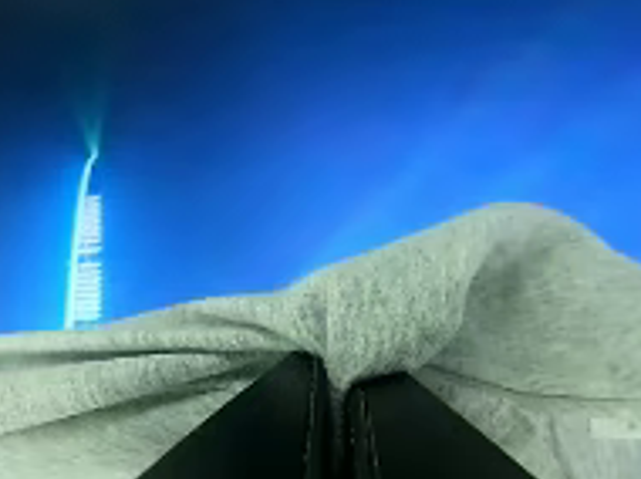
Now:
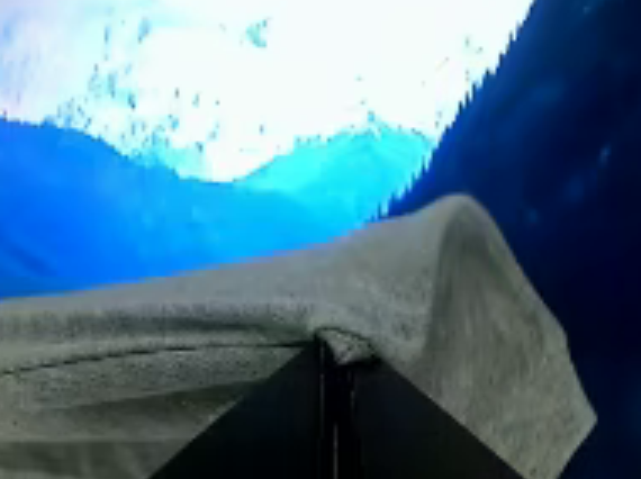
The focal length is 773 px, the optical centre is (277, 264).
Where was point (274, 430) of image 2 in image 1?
on the gripper
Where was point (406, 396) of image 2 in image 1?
on the gripper
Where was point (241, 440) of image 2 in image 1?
on the gripper
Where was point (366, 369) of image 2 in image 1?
on the gripper
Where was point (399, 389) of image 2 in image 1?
on the gripper
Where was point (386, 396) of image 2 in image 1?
on the gripper
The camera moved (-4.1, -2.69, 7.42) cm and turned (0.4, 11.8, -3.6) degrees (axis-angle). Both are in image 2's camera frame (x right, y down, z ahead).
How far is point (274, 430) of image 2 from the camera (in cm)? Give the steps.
In image 1: it moves with the camera, so can't triangulate
Depth ≈ 12.5 cm
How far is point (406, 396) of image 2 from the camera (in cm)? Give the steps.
In image 1: it moves with the camera, so can't triangulate
Depth ≈ 13.9 cm
